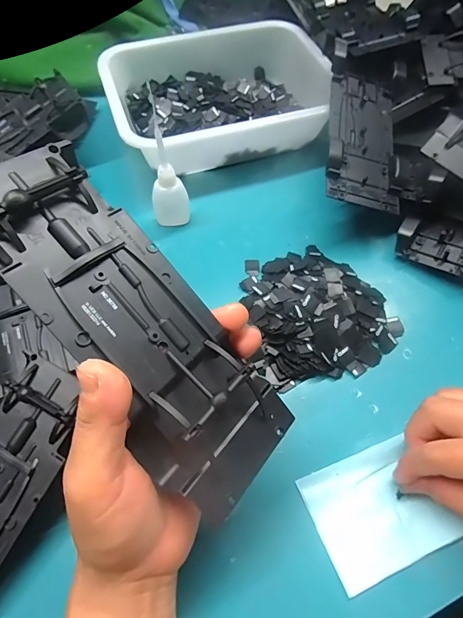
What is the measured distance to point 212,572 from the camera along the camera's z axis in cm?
23.7

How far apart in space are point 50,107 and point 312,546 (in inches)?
17.69

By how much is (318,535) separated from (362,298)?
19.1cm

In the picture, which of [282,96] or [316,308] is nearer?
[316,308]

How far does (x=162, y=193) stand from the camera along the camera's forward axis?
350 mm

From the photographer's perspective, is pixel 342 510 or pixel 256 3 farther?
pixel 256 3

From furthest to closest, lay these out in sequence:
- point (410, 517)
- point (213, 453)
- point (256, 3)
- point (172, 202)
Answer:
point (256, 3) → point (172, 202) → point (410, 517) → point (213, 453)

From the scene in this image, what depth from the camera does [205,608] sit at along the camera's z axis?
0.226 metres

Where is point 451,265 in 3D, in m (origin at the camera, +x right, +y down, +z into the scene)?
(0.200, -0.039, 0.342)

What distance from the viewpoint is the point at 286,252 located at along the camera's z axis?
36.6 centimetres

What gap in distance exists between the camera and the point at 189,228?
1.267 feet

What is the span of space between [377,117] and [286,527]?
378 mm

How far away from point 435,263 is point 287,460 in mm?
226

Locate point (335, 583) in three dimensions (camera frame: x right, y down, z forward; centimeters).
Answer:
(6.5, 17.3, 23.7)

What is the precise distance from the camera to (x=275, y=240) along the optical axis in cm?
37.7

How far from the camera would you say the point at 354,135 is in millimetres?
365

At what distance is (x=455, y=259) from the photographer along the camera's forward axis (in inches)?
13.63

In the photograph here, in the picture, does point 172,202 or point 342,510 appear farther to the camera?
point 172,202

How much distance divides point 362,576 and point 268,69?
0.541 m

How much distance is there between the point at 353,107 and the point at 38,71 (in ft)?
1.281

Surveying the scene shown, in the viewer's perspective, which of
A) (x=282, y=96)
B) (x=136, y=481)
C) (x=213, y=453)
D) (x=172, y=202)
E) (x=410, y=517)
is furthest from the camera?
(x=282, y=96)

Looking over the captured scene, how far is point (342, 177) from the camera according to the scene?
0.341 metres

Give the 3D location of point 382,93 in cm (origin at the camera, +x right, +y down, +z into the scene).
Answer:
(15.8, -22.5, 39.3)
